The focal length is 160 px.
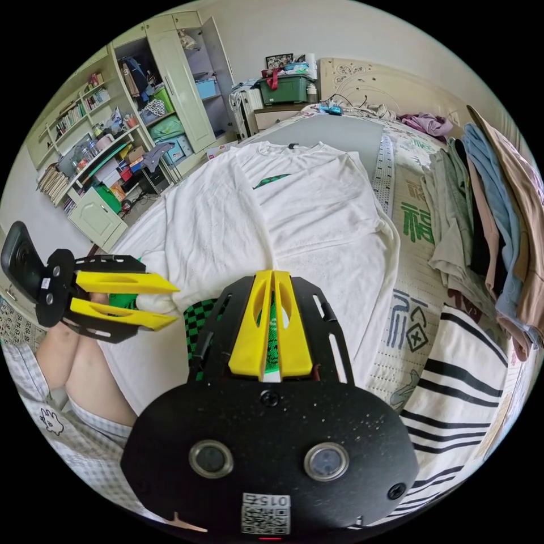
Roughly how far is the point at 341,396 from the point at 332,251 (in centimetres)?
19.8

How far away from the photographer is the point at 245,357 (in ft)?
0.20

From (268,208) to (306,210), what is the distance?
6.6 cm

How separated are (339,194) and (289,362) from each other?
0.994 ft

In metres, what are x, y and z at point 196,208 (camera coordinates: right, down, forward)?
(-0.167, -0.148, 0.324)

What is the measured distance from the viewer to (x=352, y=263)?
203mm

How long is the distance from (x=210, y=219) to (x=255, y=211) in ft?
0.30

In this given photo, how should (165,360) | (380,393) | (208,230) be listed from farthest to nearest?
(208,230) > (165,360) > (380,393)

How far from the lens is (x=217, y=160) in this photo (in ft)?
1.53

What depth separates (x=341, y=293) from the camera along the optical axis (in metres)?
0.19

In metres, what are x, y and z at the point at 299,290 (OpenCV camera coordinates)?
(0.018, 0.010, 0.098)

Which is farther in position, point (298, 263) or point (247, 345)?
point (298, 263)

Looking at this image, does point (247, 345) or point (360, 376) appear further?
point (360, 376)

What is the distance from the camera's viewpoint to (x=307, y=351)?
0.210 feet

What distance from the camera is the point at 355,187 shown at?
0.867 feet

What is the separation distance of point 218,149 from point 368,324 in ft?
7.52

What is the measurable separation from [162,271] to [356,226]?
0.33 meters

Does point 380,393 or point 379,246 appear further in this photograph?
point 379,246

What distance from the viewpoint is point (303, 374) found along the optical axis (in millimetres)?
57

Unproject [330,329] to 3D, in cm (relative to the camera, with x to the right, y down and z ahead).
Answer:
(3.0, 2.7, 7.3)

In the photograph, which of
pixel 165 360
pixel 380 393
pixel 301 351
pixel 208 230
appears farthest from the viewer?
pixel 208 230

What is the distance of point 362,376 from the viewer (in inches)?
5.75

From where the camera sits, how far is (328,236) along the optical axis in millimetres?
220
